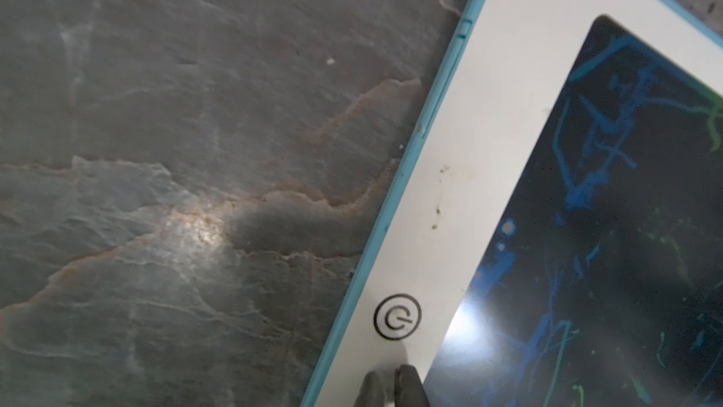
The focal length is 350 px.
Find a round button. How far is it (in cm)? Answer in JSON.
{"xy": [399, 311], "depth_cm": 9.3}
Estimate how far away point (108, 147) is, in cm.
7.6
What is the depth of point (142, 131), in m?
0.076
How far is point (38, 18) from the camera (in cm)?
6.9
